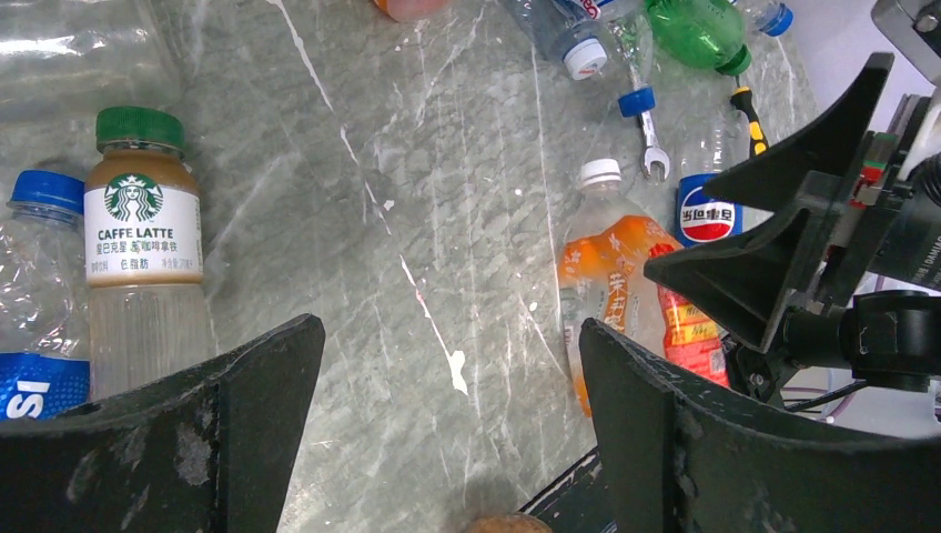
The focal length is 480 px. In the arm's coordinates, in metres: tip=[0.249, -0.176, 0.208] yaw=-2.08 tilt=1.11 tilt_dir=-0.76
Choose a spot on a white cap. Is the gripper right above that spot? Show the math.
White cap: at (586, 58)
Going straight down, the gripper lands at: (332, 336)
Offset right in the image ≈ 0.178 m
Offset up in the image ≈ 0.225 m
Image right, in the arm's axes = (cos(yaw), sin(yaw)) = (cos(-2.08), sin(-2.08)) = (-0.487, -0.873)
Image up, in the arm's axes = (-sin(yaw), cos(yaw)) = (0.873, -0.487)
Move = offset right * image right + offset up * image up = 0.178 * (-0.487, -0.873) + 0.225 * (0.873, -0.487) = (0.110, -0.265) m
Goal = tip + move = (0.249, -0.176) + (0.110, -0.265) = (0.359, -0.441) m
Length of the move = sqrt(0.110^2 + (-0.265)^2) = 0.287 m
Lined up (within 0.02 m)? 0.287 >= 0.02, so no
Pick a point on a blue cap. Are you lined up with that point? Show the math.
Blue cap: at (635, 102)
Going straight down, the gripper lands at: (332, 336)
Offset right in the image ≈ 0.246 m
Offset up in the image ≈ 0.210 m
Image right, in the arm's axes = (cos(yaw), sin(yaw)) = (cos(-2.08), sin(-2.08)) = (-0.487, -0.873)
Image up, in the arm's axes = (-sin(yaw), cos(yaw)) = (0.873, -0.487)
Move = offset right * image right + offset up * image up = 0.246 * (-0.487, -0.873) + 0.210 * (0.873, -0.487) = (0.064, -0.317) m
Goal = tip + move = (0.249, -0.176) + (0.064, -0.317) = (0.313, -0.493) m
Length of the move = sqrt(0.064^2 + (-0.317)^2) = 0.323 m
Lined up (within 0.02 m)? 0.323 >= 0.02, so no
